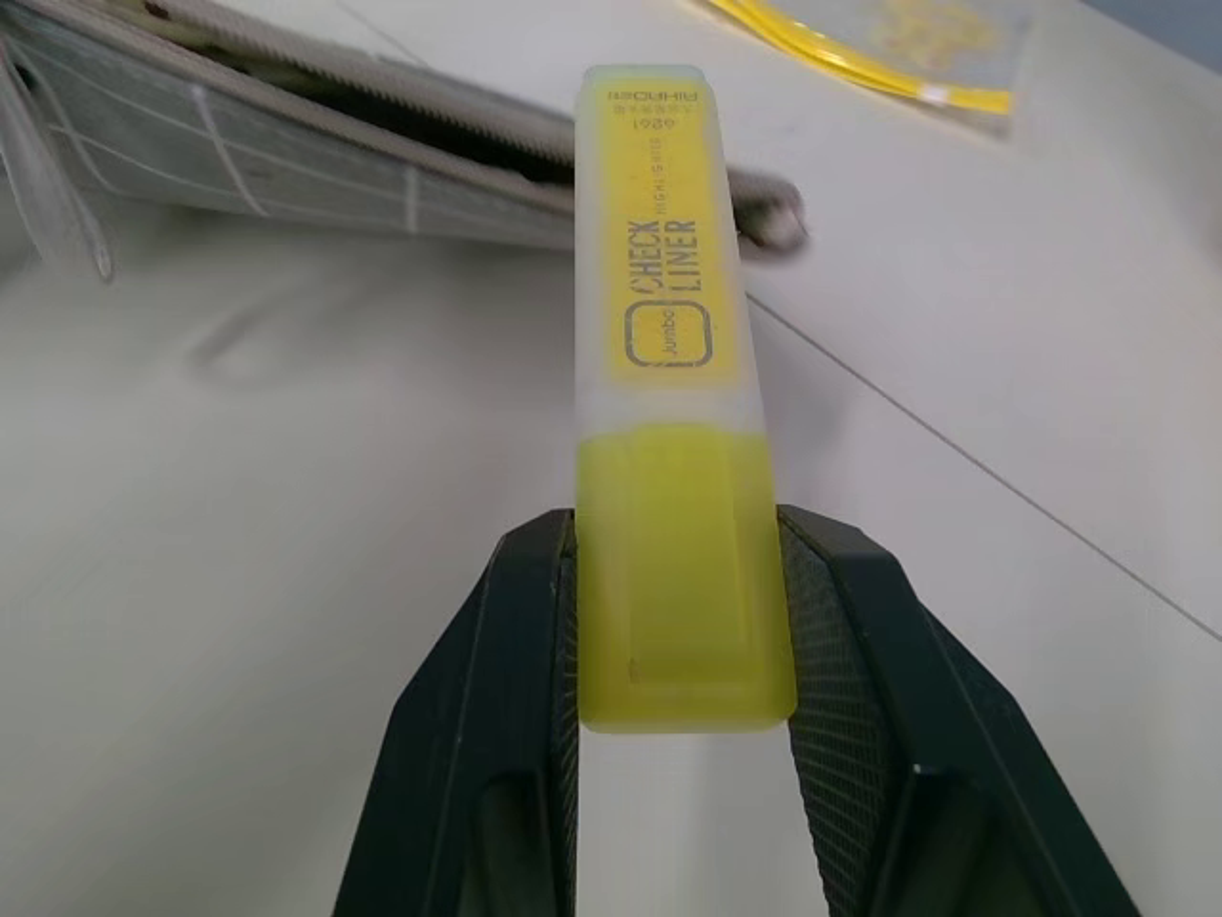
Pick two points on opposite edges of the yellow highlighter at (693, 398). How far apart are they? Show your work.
True size ≈ 2.4 cm
Endpoints: (576, 400), (758, 397)
Size in the image = √((758 - 576)² + (400 - 397)²) = 182 px
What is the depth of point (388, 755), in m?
0.06
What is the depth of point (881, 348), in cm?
24.7
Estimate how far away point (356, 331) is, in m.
0.20
